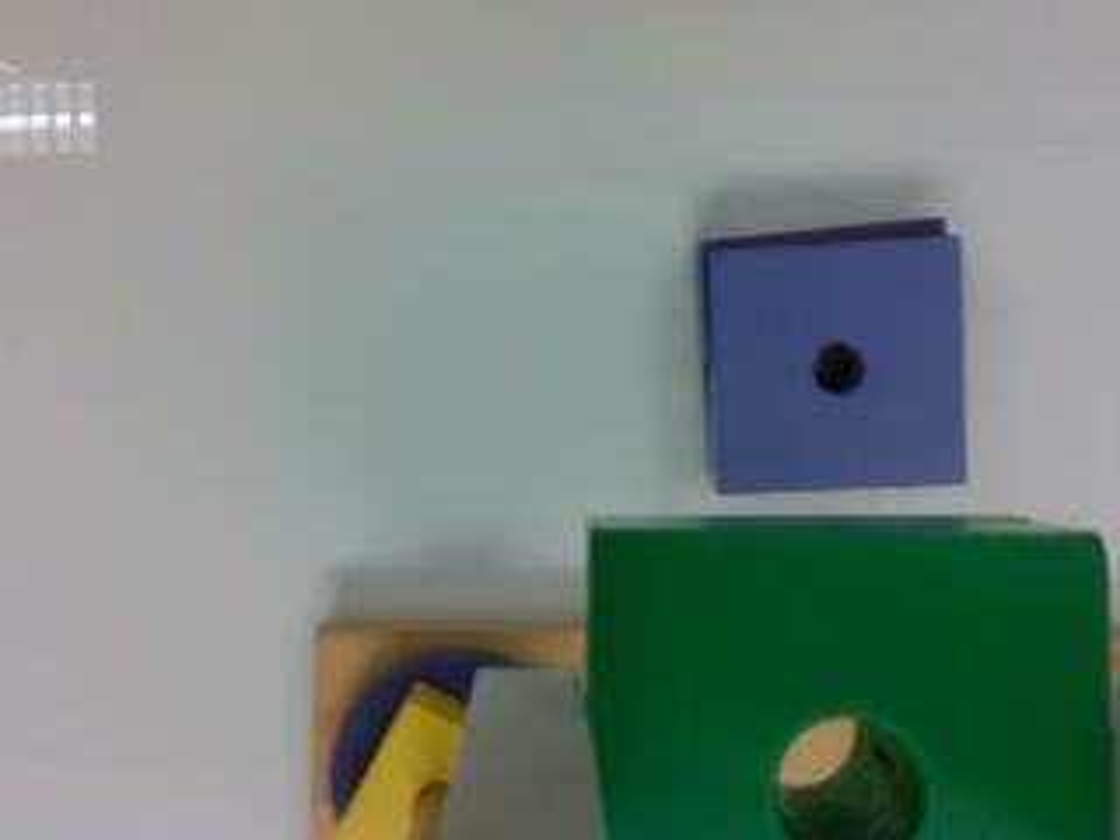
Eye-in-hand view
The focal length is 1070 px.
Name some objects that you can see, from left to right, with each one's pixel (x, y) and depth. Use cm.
1. wooden board: [348, 656]; 36.1 cm
2. dark blue disc: [369, 719]; 34.3 cm
3. yellow block: [418, 750]; 32.2 cm
4. blue square block: [834, 358]; 35.0 cm

